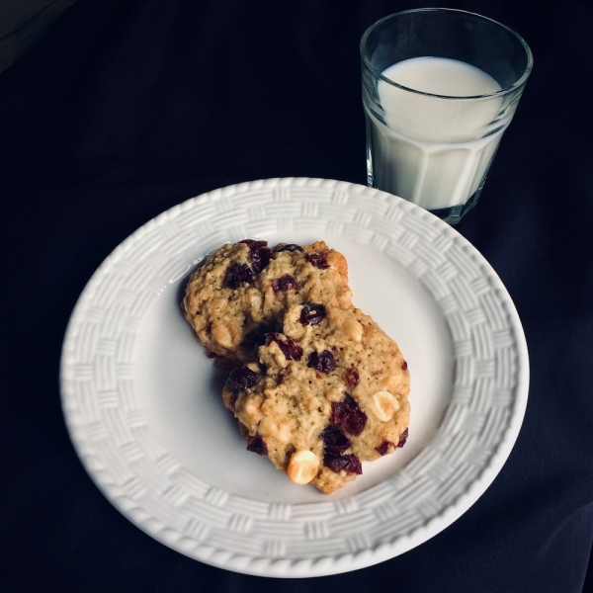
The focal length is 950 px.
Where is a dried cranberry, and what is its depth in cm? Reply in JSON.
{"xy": [348, 415], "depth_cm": 39.1}
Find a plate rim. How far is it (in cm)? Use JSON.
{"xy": [328, 560], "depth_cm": 37.0}
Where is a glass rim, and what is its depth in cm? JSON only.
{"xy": [437, 95], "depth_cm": 43.8}
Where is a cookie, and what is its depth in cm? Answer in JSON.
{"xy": [323, 395], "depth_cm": 39.2}
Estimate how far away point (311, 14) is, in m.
0.59
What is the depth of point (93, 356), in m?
0.43
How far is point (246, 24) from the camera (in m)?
0.60
